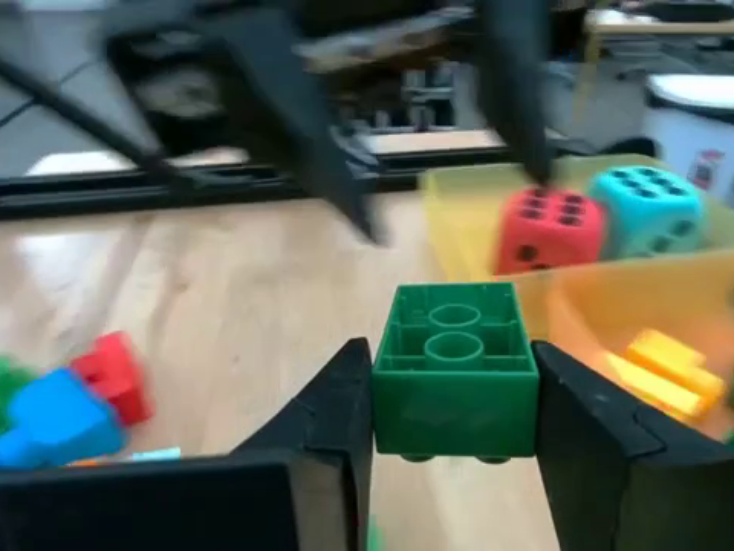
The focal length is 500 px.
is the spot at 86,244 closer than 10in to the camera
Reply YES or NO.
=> NO
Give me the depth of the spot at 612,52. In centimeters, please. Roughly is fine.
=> 390cm
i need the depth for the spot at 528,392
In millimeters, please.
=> 89mm
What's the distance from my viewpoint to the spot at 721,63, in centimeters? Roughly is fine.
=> 365cm
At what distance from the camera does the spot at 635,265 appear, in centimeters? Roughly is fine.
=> 35cm
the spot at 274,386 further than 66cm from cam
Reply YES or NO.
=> NO
